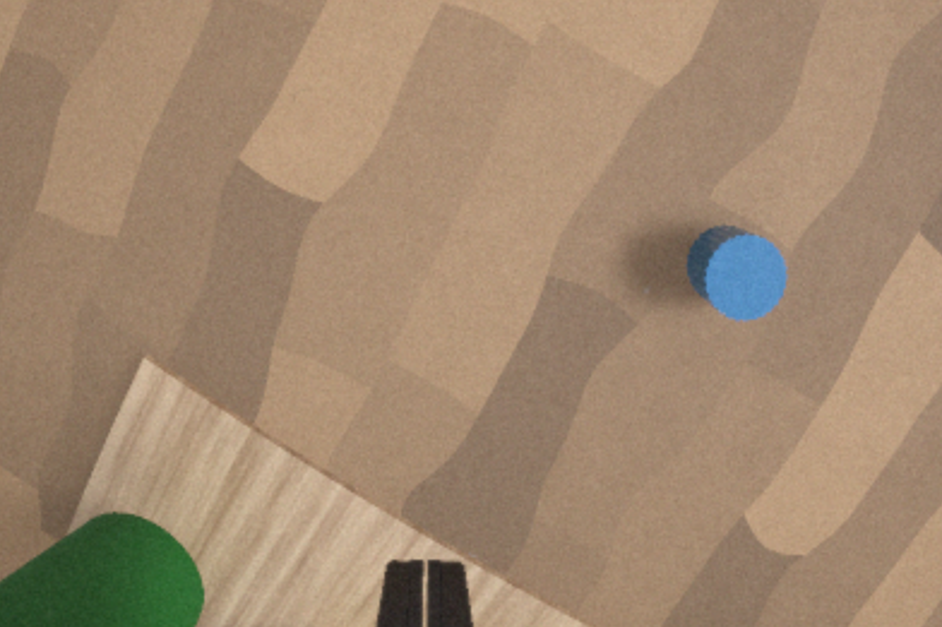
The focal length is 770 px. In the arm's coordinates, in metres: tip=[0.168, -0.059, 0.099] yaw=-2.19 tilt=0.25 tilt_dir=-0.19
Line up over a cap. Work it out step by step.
Cap: pixel (736, 272)
Going straight down, the gripper lands at: (458, 420)
Gap right in the image ≈ 0.062 m
Gap up in the image ≈ 0.044 m
Image right, in the arm's axes = (cos(yaw), sin(yaw)) = (cos(-2.19), sin(-2.19)) = (-0.580, -0.814)
Image up, in the arm's axes = (-sin(yaw), cos(yaw)) = (0.814, -0.580)
Move = gap right × image right + gap up × image up = 0.062 × (-0.580, -0.814) + 0.044 × (0.814, -0.580) = (0.000, -0.076) m
Goal = tip + move = (0.168, -0.059) + (0.000, -0.076) = (0.168, -0.135) m
Length of the move = √(0.000² + (-0.076)²) = 0.076 m
Lined up to begin with (within 0.02 m)? 0.076 ≥ 0.02, so no
